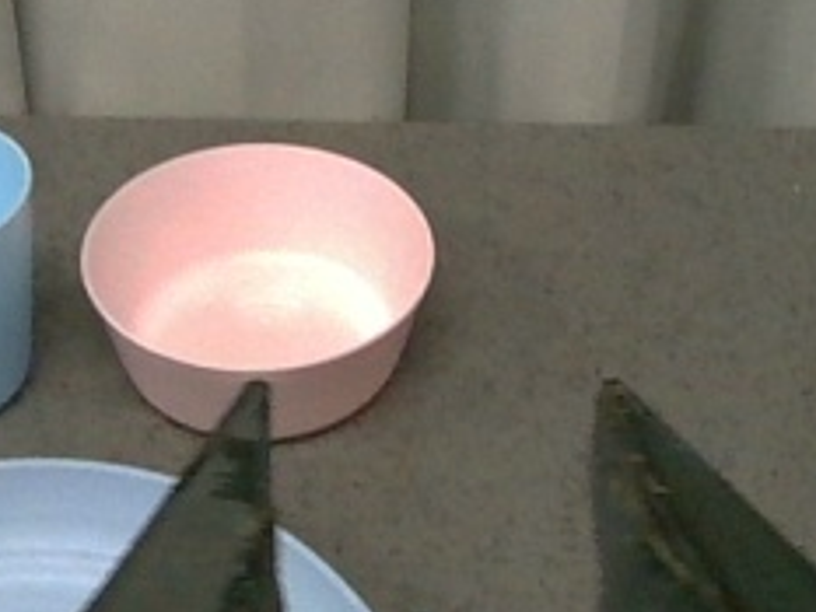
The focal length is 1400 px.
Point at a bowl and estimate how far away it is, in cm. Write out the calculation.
Position in the image: (274, 264)
Edges: (89, 290), (425, 290)
Apparent size = 425 - 89 = 336 px
Physical size ≈ 11.5 cm
Distance = focal length · physical size / apparent size = 1400 · 11.5 / 336 = 47.9 cm
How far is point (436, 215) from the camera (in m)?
0.567
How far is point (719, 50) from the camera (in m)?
0.638
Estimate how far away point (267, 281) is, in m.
0.524
